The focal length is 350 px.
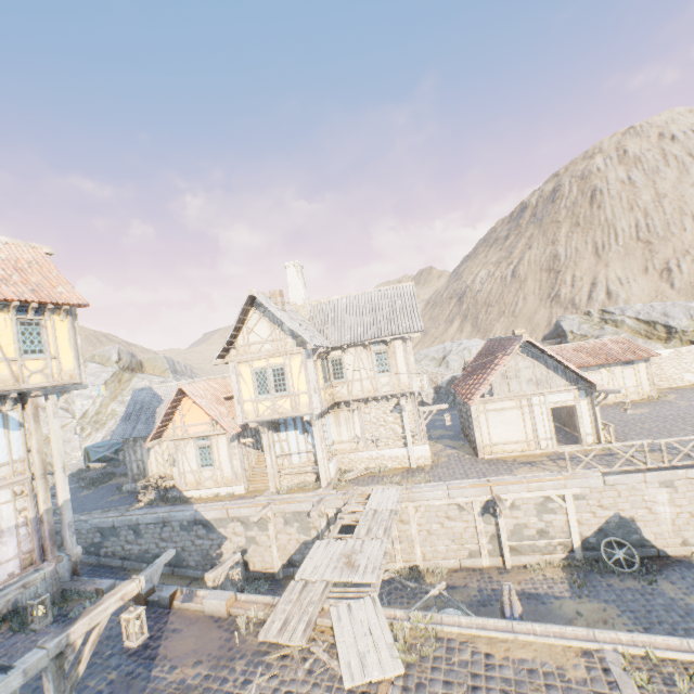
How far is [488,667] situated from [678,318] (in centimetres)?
3652

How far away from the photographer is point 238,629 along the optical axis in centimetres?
870

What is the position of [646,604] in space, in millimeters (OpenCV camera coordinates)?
(9889, 8495, 11445)

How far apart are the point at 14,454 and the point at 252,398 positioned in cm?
832

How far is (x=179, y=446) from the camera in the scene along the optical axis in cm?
1933

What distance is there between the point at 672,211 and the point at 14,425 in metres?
82.1

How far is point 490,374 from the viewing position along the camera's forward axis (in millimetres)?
17547

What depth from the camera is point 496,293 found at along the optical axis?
7238 cm

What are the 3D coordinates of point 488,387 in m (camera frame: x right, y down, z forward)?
(7.33, 2.11, 17.97)

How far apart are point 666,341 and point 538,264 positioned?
43178 millimetres

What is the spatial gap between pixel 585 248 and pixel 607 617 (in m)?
67.0

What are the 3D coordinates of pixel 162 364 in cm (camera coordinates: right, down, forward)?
(-2662, 258, 4997)

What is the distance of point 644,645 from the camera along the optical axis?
659 cm

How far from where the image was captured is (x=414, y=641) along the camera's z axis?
24.7 feet

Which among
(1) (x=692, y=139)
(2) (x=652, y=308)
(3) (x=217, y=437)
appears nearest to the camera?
(3) (x=217, y=437)

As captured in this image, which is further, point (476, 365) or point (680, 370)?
point (680, 370)

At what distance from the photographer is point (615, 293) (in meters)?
50.7

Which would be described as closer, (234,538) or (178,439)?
(234,538)

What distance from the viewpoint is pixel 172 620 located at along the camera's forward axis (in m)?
9.41

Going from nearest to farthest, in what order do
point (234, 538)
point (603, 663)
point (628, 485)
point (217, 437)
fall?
point (603, 663), point (628, 485), point (234, 538), point (217, 437)

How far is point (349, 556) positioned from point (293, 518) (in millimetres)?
6281

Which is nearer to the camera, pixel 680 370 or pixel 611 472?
pixel 611 472

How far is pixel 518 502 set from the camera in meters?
14.5
